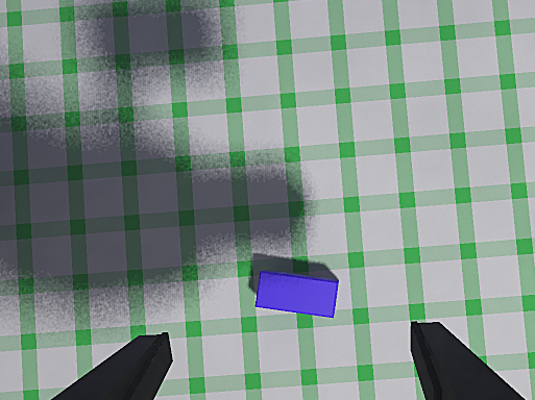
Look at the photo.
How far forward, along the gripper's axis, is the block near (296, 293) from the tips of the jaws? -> About 0.104 meters.
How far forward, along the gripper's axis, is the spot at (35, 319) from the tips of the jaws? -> About 0.128 meters.
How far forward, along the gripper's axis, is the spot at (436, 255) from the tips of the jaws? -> About 0.132 meters.
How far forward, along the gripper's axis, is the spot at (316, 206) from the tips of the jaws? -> About 0.144 meters.
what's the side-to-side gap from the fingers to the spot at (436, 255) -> Close to 0.068 meters to the right.
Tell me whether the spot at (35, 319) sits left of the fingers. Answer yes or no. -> Yes.
